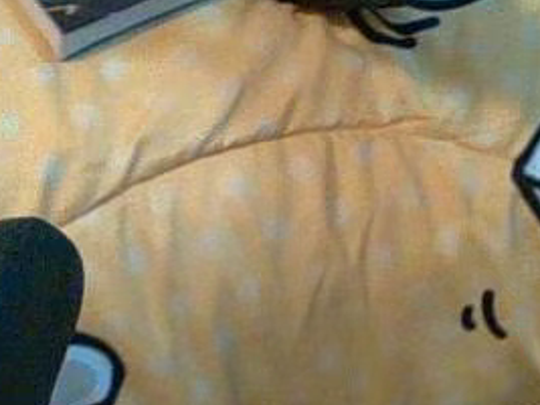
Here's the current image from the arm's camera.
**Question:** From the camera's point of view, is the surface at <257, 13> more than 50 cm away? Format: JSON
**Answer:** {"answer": false}

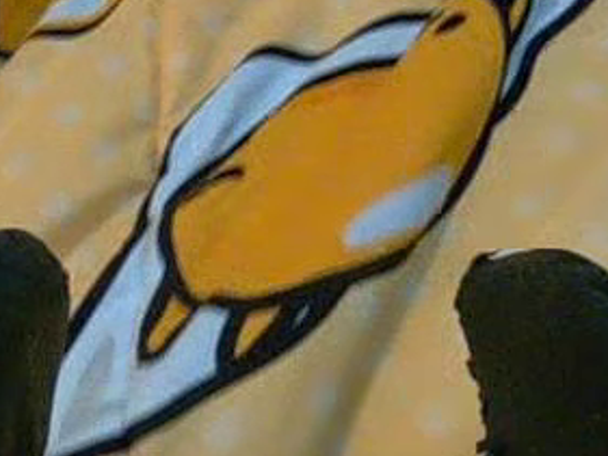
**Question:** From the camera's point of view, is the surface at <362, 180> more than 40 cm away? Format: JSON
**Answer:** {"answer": false}

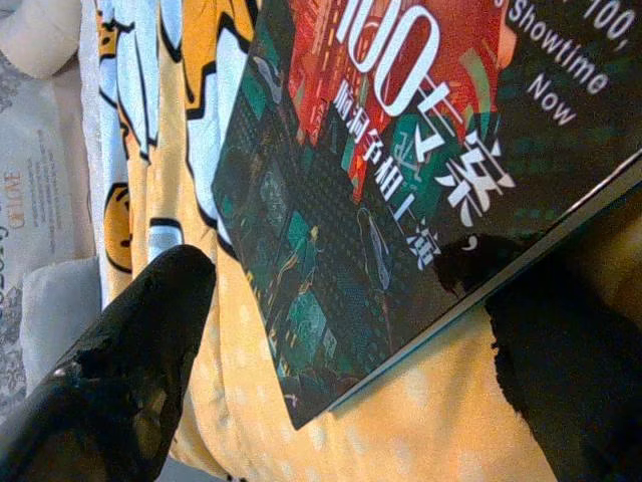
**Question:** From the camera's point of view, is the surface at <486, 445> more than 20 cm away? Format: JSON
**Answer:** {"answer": false}

